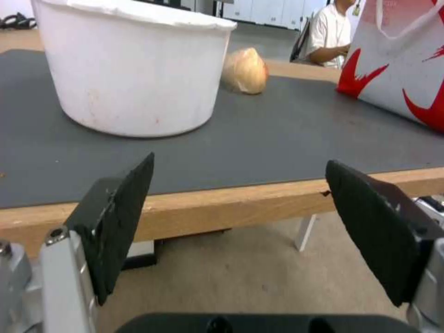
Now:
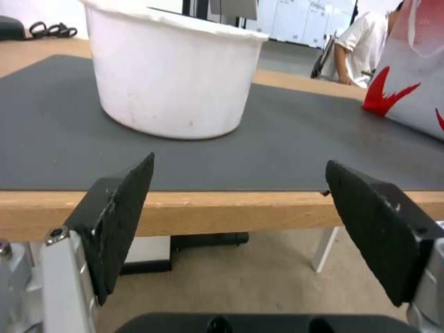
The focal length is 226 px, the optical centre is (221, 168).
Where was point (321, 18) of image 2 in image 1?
[298, 1]
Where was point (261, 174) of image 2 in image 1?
[232, 168]
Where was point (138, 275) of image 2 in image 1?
[122, 272]
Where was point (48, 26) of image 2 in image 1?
[3, 17]
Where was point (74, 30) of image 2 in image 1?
[34, 21]
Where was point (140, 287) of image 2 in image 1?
[125, 285]
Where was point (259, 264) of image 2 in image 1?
[244, 249]
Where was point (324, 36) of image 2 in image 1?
[301, 18]
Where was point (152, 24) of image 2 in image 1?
[107, 17]
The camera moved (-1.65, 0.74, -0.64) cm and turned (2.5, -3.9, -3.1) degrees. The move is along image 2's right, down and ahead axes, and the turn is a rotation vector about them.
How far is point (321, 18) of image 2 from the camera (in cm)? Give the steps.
Same point in image 1: (298, 1)
Lens distortion: small, but non-square pixels can throw off triangulation
Depth by eye ≈ 296.7 cm
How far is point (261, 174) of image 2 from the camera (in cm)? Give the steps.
Same point in image 1: (232, 168)
Lens distortion: small
With the camera's turn undone = (232, 168) rotated by (-2.5, 3.9, 3.1) degrees = (247, 179)
Parallax in x = 247 − 261 = -14 px
Pixels from centre = 247 − 221 = 26 px
Depth = (focal length × move right − pixels from centre × move ahead) / parallax = (226 × (-1.65) − 26 × (-0.64)) / (-14) = (-372.9 − (-16.64)) / (-14) = -356.26 / (-14) = 25.4 cm
